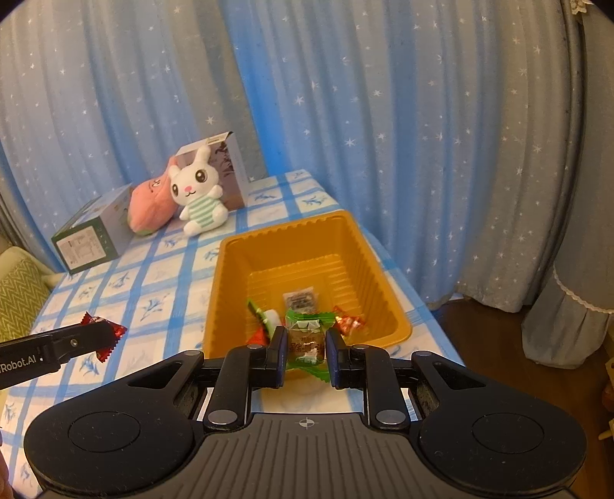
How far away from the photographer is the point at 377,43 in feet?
1.93

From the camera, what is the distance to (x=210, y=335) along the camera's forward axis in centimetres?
30.6

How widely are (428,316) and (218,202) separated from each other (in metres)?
0.50

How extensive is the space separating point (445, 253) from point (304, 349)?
110.4 cm

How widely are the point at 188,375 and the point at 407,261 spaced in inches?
43.28

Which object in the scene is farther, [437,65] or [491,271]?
[491,271]

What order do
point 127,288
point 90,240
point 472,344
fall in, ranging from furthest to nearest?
point 472,344, point 90,240, point 127,288

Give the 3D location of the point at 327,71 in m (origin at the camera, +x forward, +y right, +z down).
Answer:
(0.680, 0.061, -0.551)

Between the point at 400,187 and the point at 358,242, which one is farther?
the point at 400,187

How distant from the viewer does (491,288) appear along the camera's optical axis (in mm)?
1147

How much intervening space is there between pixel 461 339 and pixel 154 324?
1.20 m

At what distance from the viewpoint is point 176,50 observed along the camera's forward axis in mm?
589

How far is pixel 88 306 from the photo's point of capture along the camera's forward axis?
0.51 metres

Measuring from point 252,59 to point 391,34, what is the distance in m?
0.41

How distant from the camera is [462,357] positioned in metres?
1.06

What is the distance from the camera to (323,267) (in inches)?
18.45

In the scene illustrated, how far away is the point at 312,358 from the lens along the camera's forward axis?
0.13m

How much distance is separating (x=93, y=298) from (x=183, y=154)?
0.40 meters

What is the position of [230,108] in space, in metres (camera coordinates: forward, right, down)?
(0.733, -0.220, -0.462)

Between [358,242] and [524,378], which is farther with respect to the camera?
[524,378]

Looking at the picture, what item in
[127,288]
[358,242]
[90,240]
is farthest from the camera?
[90,240]

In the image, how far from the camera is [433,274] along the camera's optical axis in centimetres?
113.2

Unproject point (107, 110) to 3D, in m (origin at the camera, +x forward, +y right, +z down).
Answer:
(0.751, -0.724, -0.569)
